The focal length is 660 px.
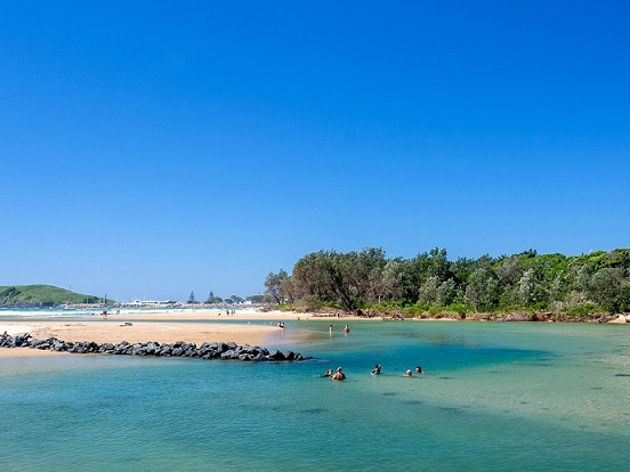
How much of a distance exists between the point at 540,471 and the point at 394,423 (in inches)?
239

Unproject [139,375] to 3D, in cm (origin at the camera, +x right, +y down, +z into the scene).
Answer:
(-813, 668, 2997)

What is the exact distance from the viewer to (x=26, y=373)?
101ft

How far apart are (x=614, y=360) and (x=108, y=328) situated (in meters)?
52.7

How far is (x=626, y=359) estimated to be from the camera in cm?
3624

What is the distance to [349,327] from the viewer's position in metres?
77.9

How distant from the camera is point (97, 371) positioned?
32.2m

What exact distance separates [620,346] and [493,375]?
70.6ft

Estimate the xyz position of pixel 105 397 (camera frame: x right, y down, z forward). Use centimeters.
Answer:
(-745, 588, 2288)

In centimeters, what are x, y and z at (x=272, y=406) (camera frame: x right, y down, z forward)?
(-140, 575, 2112)

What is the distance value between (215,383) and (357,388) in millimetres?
6108

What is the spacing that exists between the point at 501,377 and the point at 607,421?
10860 mm

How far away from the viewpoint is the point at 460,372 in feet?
102

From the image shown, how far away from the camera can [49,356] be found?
41.2 m

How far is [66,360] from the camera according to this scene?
3792 cm

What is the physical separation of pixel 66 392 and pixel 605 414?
61.5 ft

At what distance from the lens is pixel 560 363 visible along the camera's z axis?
3508 centimetres

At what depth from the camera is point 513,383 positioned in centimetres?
2660
